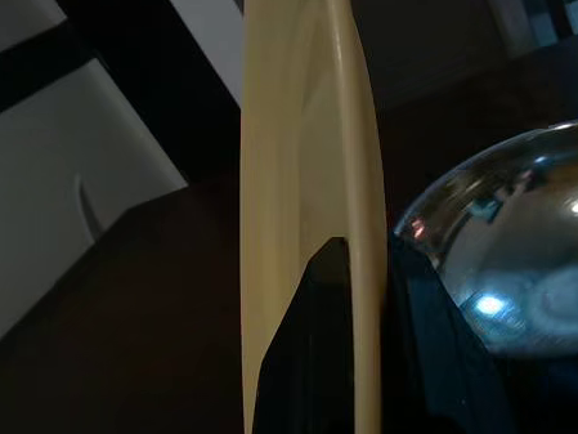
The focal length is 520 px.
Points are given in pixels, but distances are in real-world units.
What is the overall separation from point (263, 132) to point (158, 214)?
669 mm

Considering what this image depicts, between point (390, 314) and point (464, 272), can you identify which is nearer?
point (390, 314)

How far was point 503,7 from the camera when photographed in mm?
950

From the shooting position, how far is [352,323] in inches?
2.81

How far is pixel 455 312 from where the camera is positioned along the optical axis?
73 millimetres

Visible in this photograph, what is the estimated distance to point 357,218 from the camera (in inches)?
2.87

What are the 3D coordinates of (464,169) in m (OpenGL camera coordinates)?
(0.104, 0.029, -0.306)

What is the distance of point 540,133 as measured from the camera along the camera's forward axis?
297 millimetres

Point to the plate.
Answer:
(308,178)

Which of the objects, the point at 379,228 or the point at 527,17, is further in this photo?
the point at 527,17

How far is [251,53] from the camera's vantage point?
0.663 ft

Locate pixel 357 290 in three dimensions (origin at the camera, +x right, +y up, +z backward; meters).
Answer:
(0.009, -0.010, -0.071)

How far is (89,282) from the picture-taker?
0.741 metres

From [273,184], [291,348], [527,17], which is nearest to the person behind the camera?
[291,348]

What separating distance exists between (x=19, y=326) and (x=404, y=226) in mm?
662

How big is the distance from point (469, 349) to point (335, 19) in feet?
0.157

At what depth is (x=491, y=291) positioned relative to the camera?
267mm
